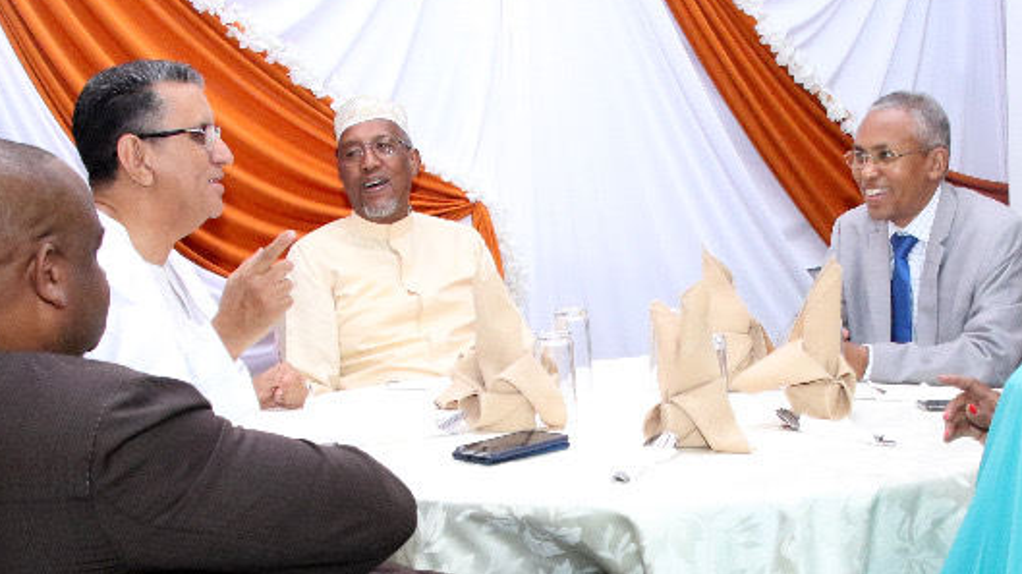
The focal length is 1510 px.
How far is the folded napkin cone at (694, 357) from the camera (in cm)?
219.9
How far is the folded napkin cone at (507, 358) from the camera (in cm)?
234.8
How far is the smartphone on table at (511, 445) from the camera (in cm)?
223.2
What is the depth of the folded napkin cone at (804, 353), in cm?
246.5
